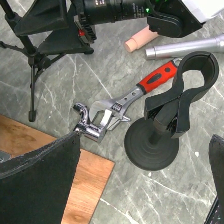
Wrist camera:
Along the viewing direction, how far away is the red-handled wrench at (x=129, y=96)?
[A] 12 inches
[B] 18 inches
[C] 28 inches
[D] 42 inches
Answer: [B]
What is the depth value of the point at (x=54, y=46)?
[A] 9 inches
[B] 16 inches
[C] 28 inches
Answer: [B]
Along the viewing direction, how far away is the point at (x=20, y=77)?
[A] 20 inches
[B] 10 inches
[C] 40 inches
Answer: [A]
